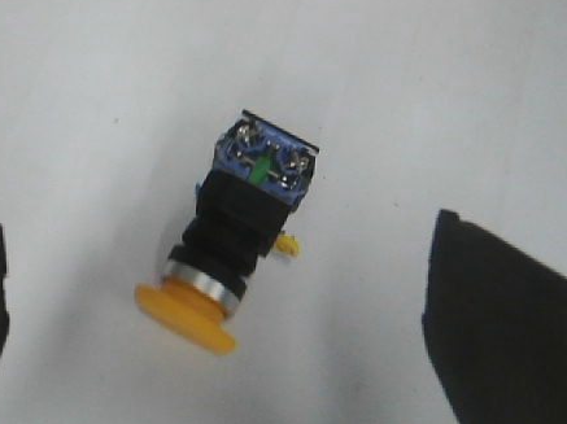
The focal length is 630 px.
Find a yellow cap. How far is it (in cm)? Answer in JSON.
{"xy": [190, 313], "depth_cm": 20.6}
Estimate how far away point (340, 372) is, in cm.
23.1
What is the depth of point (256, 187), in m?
0.222
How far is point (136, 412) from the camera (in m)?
0.226
